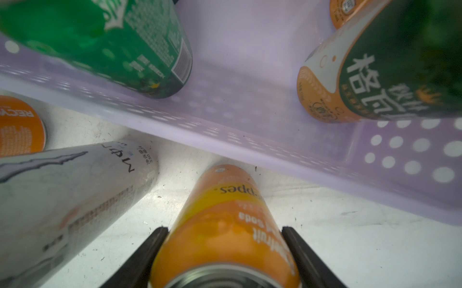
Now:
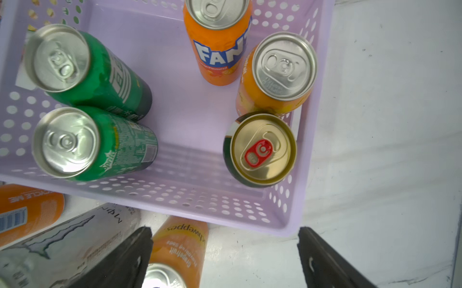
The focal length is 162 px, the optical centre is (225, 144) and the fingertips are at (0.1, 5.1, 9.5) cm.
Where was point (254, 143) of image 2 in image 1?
out of view
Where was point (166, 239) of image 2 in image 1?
[232, 209]
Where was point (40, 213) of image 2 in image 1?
[2, 143]
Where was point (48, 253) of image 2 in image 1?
out of view
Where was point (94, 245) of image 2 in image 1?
[85, 204]
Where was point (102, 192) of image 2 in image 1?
[104, 104]
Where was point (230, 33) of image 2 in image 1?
out of view
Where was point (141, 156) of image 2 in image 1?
[173, 53]
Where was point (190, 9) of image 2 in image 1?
out of view
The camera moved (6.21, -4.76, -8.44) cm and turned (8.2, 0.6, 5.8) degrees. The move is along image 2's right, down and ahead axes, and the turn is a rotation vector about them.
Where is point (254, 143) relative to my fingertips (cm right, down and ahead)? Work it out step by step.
Match in image 1: out of view, so can't triangulate
Estimated depth ~ 13.3 cm
Right of the camera = (x - centre x) * depth / focal length = (254 - 225) * 13.3 / 162 = 2.4 cm
Down from the camera = (y - centre y) * depth / focal length = (143 - 144) * 13.3 / 162 = -0.1 cm
From the fingertips = (right, down, depth) - fingertips = (2.4, -0.1, 13.3) - (0.1, 5.1, 9.5) = (2.3, -5.2, 3.8) cm
Would the fingertips close on that exact spot? no
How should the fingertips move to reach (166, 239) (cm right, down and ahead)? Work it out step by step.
Match in image 1: (232, 209)
Lens distortion: small
Without the rotation = (232, 209) rotated by (-8.2, -0.6, -5.8) degrees = (239, 237)
Parallax in x = 239 - 166 = 73 px
Pixels from centre = 239 - 225 = 14 px
Depth = (focal length * move right - pixels from centre * move ahead) / parallax = (162 * 6.21 - 14 * (-8.44)) / 73 = (1006.02 - (-118.16)) / 73 = 1124.18 / 73 = 15.4 cm
Right of the camera ~ -5.7 cm
Down from the camera ~ 8.5 cm
From the fingertips = (right, down, depth) - fingertips = (-5.7, 8.5, 15.4) - (0.1, 5.1, 9.5) = (-5.8, 3.4, 5.9) cm
Would the fingertips close on that exact spot? no
